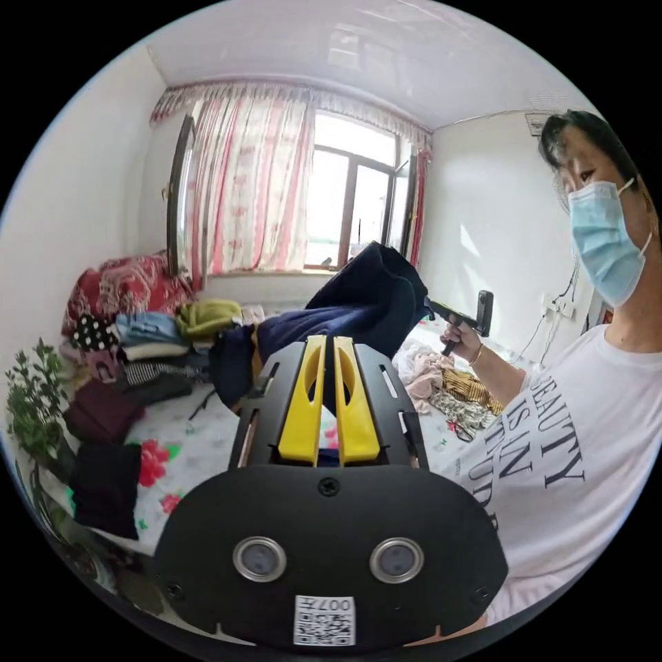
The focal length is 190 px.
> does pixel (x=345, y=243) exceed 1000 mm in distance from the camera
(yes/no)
yes
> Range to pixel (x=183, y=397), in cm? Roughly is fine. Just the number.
72
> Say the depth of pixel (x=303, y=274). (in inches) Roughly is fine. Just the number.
82
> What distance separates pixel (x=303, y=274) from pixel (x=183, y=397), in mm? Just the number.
1720
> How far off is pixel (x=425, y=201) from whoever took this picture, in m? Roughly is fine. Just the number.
2.11
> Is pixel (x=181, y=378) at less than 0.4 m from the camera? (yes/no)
no
